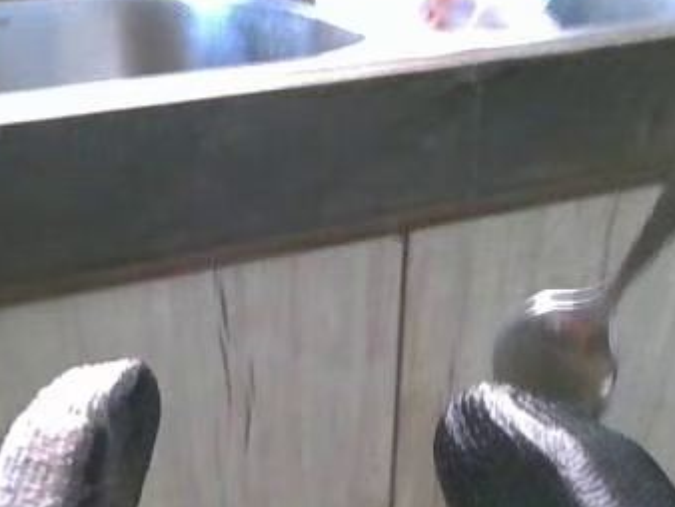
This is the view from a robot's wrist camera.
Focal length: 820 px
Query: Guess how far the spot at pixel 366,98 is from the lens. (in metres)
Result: 0.40 metres.
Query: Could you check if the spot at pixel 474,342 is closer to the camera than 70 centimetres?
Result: Yes.
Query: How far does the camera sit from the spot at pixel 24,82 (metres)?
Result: 0.80 metres.
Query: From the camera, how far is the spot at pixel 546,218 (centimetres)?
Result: 50 centimetres.
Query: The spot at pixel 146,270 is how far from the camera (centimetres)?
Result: 40 centimetres.
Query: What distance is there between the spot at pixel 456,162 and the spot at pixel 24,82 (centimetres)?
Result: 54 centimetres.
